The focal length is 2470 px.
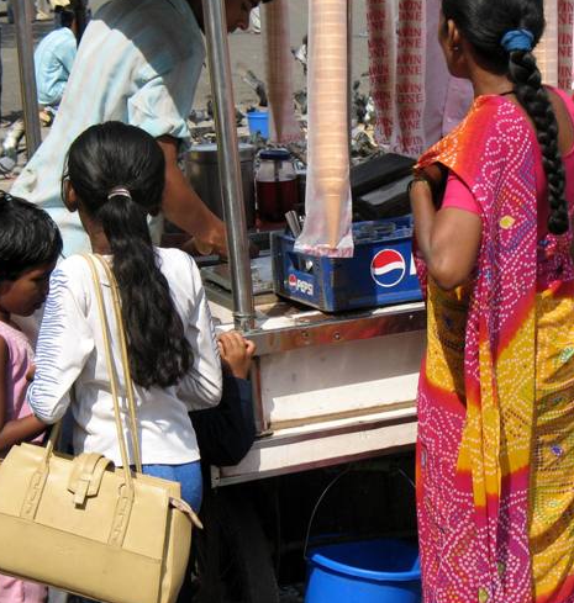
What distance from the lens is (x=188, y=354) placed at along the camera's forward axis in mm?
4791

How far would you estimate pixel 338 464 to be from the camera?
5855 millimetres

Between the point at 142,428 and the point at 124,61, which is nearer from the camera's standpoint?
the point at 142,428

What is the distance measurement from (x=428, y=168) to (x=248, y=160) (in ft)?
7.58

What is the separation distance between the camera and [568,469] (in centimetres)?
525

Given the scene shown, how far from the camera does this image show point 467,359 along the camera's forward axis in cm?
492

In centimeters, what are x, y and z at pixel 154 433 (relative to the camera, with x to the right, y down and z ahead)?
(-26, 26, 482)

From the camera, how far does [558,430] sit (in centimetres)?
519

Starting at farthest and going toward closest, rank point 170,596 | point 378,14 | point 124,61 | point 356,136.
point 356,136 > point 378,14 > point 124,61 > point 170,596

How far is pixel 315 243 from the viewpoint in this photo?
5.41 metres

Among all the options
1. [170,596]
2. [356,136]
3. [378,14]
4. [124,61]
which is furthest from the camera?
[356,136]

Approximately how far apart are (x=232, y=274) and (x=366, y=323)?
1.21ft

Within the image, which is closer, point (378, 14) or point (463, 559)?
point (463, 559)

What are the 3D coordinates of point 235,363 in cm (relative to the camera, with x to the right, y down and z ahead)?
(-11, 13, 528)

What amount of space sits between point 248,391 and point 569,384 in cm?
68

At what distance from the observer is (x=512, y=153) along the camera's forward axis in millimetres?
4803

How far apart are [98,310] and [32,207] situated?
0.85 metres

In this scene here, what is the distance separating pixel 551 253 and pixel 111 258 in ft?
3.08

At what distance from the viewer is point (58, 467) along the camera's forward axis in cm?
462

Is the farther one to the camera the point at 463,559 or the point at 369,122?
the point at 369,122

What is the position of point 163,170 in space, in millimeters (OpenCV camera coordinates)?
(-245, -260, 4904)

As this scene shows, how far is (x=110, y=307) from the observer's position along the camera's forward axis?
15.3 feet

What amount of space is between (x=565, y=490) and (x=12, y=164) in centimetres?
1452
